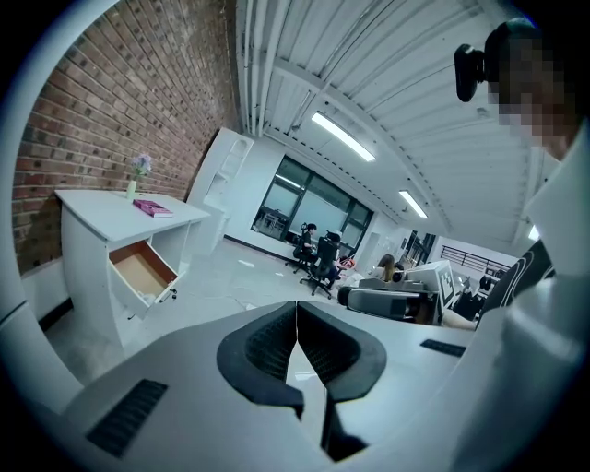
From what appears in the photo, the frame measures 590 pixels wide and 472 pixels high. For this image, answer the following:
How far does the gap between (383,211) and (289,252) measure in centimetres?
347.4

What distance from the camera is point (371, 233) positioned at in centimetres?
433.7

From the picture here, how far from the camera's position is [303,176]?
12.446 feet

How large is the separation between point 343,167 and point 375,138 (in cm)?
178.6

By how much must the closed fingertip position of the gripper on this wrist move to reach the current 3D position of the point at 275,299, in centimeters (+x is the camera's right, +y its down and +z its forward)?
(-29.4, 87.6, 176.4)

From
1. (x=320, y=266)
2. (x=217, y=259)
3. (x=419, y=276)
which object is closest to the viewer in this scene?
(x=419, y=276)

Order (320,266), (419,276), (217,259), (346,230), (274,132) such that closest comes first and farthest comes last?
(419,276) → (217,259) → (320,266) → (274,132) → (346,230)

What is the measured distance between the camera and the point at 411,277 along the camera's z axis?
18.0 cm

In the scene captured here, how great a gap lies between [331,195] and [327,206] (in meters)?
0.34

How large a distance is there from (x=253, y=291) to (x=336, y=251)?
1.57m

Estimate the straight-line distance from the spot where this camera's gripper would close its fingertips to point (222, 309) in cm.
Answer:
154.3

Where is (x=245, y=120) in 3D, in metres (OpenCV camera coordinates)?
(-1.059, -2.448, 2.395)

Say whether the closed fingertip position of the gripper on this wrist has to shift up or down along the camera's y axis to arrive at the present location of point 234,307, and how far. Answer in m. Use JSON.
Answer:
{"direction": "down", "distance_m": 0.750}

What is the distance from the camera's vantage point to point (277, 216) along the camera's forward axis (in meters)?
3.80

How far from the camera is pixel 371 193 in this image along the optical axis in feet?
13.36

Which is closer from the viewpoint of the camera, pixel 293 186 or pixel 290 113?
pixel 290 113

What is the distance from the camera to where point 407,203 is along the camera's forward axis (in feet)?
11.08

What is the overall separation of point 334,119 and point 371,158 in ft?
3.13

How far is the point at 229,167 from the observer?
6.175ft

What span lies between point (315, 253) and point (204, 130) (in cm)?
304.3

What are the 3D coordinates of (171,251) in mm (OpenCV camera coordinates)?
(-1187, 162, 1067)

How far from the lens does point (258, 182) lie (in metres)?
3.27

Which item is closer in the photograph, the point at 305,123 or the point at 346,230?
the point at 305,123

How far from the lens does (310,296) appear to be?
7.815 ft

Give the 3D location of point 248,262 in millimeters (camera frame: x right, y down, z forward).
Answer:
(-929, 557, 2661)

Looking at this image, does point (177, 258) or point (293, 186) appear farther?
point (293, 186)

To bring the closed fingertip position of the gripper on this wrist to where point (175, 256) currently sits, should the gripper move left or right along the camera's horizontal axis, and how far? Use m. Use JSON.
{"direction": "left", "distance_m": 1.160}
